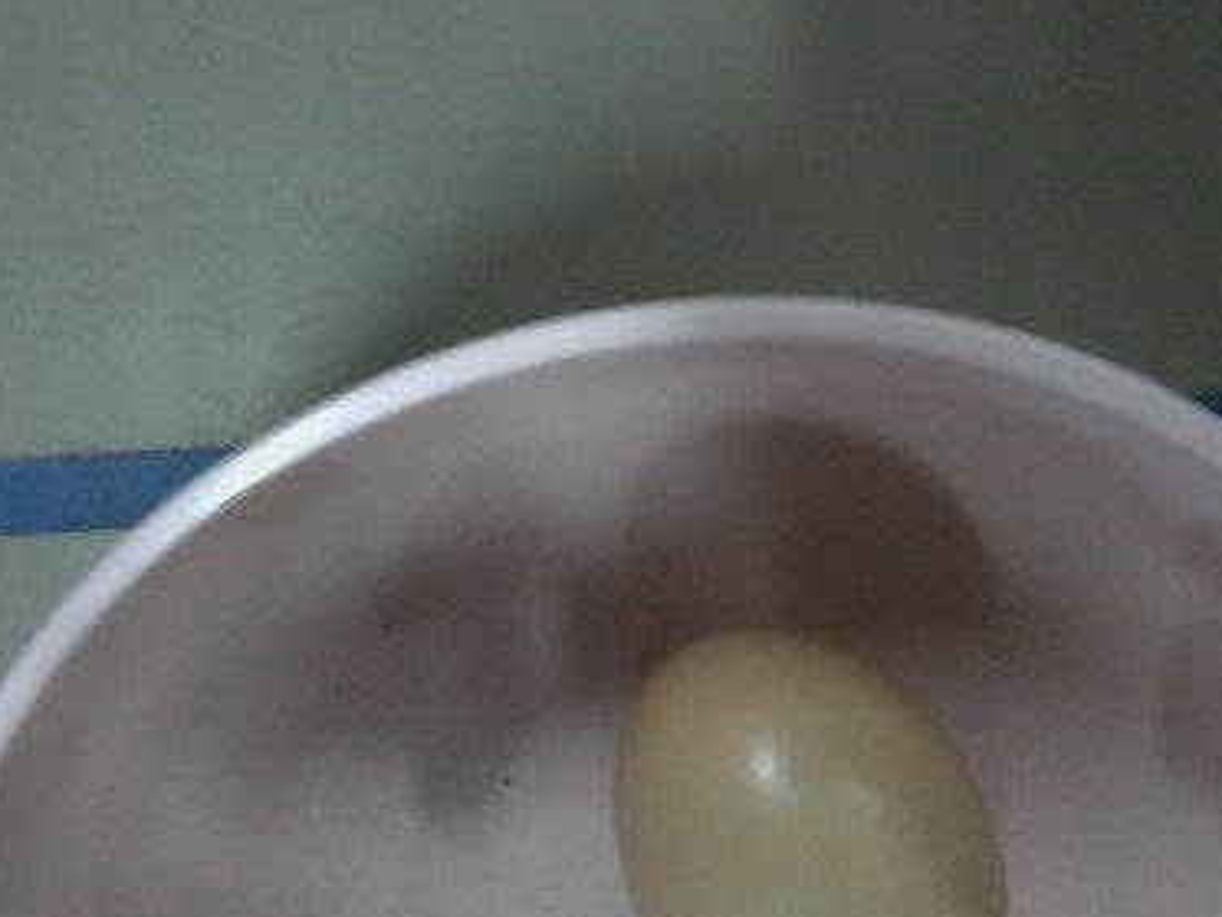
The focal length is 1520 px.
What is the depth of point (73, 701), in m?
0.132
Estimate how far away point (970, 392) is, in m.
0.143
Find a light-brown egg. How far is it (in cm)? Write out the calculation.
Pixel: (799, 820)
Edges: (642, 916), (982, 803)
Apparent span = √((982 − 642)² + (916 − 803)²) = 358 px
True span ≈ 4.0 cm
Distance = focal length × true span ÷ apparent span = 1520 × 4.0 ÷ 358 = 17.0 cm
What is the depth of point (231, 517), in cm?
12.3
